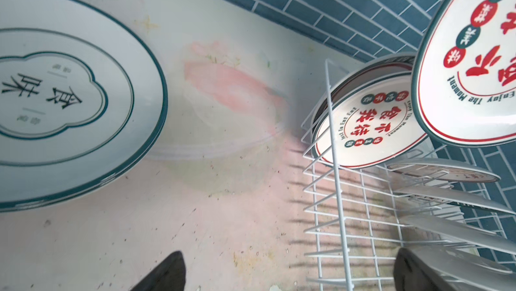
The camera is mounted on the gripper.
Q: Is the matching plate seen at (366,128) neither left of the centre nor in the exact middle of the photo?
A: yes
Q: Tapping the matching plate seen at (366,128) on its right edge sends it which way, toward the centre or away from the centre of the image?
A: toward the centre
